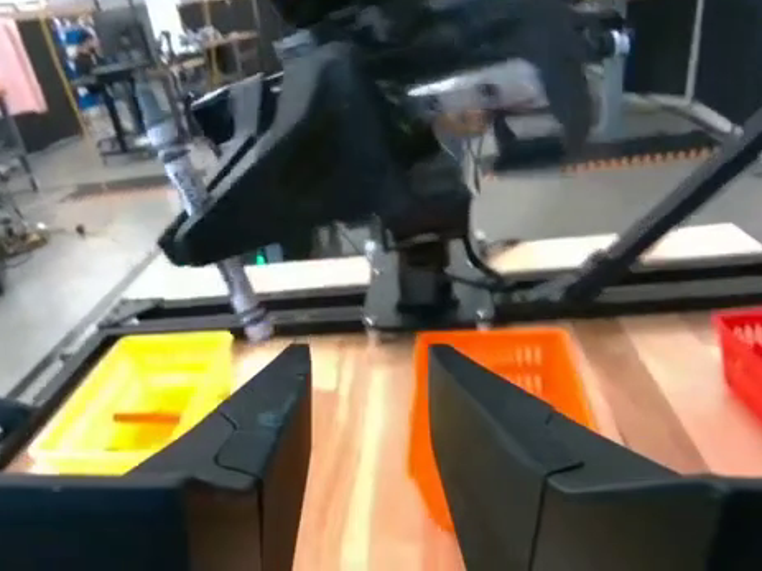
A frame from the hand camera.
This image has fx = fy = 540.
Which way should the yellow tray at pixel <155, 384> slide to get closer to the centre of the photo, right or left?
right

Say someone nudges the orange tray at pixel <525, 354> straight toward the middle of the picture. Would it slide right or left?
left

